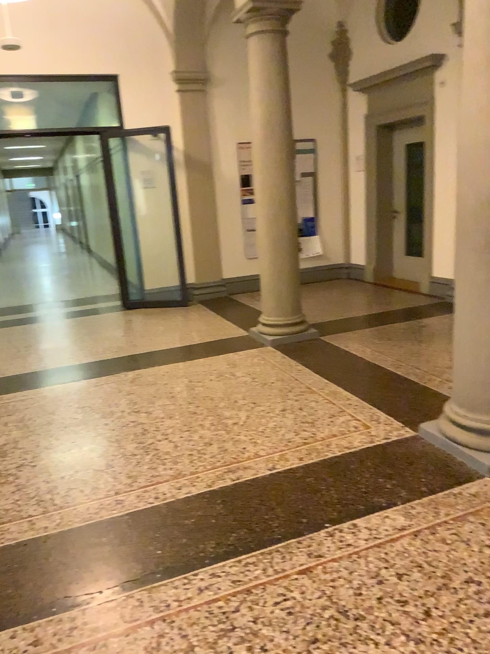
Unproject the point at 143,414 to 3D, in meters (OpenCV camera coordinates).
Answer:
(-0.70, 0.65, 3.74)

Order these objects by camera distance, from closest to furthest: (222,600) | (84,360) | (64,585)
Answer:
(222,600) → (64,585) → (84,360)

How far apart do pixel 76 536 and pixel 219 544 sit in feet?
2.16

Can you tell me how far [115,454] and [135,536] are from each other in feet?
2.78

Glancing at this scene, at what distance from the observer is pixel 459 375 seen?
2.80 metres

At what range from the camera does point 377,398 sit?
3695 millimetres

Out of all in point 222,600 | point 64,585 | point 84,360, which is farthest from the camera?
point 84,360

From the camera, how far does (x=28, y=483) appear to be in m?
2.92

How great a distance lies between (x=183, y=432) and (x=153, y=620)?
5.04 ft

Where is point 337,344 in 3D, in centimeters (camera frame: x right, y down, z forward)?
(85, 23, 497)

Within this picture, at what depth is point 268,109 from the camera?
15.9 ft

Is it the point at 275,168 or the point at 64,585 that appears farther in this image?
the point at 275,168

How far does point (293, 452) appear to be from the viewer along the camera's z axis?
10.0 ft

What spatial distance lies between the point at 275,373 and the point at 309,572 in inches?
90.6

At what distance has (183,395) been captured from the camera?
400cm

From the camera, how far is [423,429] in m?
3.11

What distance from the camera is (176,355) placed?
4.94m

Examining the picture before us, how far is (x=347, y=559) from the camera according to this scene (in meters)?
2.15

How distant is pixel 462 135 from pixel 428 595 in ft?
6.69

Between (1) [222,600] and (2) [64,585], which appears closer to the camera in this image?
(1) [222,600]

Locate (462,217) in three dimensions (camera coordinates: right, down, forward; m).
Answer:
(1.07, -0.50, 2.65)

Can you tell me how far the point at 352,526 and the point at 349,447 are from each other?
0.73 meters
